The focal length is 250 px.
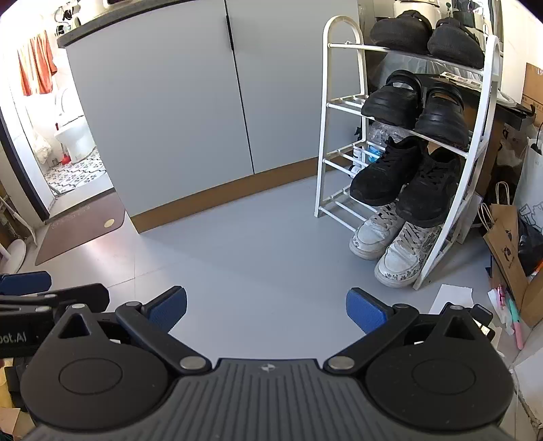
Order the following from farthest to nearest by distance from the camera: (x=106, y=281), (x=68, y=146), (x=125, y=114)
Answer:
(x=68, y=146)
(x=106, y=281)
(x=125, y=114)

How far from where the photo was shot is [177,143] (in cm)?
73.4

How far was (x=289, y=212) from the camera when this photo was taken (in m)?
0.883

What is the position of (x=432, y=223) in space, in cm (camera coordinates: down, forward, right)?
(-1.8, 44.2, 33.8)

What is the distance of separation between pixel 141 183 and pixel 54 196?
1.168 meters

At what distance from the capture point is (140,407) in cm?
3.8

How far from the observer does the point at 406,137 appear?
20.88 inches

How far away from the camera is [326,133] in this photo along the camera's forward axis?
0.659 meters

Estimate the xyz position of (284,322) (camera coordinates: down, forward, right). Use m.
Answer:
(0.220, 0.585, 0.037)

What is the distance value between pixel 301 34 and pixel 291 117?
0.309 meters

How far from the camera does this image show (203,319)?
61.2 centimetres

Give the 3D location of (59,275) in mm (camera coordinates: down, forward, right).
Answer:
(184, 776, -888)

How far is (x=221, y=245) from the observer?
80.0 centimetres

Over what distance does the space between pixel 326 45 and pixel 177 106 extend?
0.461 meters

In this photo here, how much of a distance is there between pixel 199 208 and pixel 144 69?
548 millimetres

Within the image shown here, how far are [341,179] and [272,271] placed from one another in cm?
52.5

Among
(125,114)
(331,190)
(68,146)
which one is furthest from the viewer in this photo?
(68,146)

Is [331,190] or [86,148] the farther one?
[86,148]

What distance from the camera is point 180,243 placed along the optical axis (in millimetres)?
830

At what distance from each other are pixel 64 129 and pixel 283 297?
2.490m

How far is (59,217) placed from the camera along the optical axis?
109.8cm

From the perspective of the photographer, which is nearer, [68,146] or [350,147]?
[350,147]
